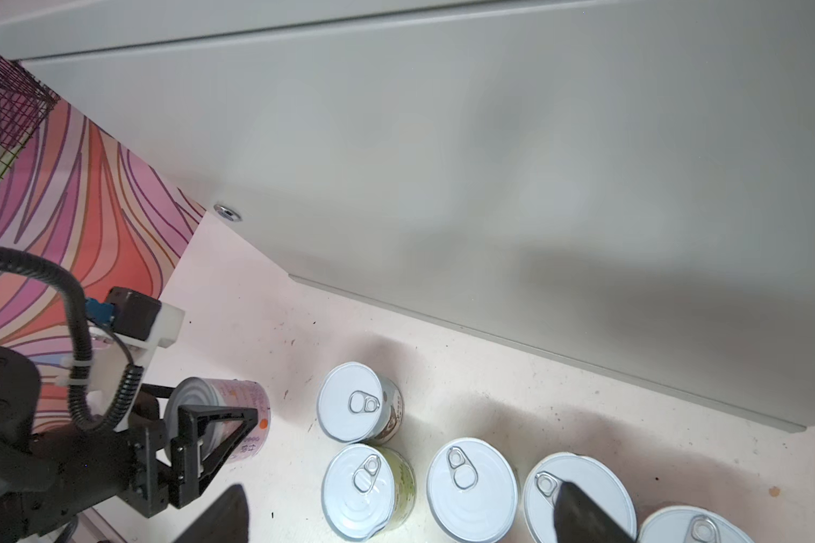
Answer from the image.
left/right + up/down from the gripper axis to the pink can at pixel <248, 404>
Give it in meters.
left: 0.134 meters, down: 0.149 meters
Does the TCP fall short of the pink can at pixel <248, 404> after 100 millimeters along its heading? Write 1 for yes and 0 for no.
1
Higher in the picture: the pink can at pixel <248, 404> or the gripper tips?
the pink can at pixel <248, 404>
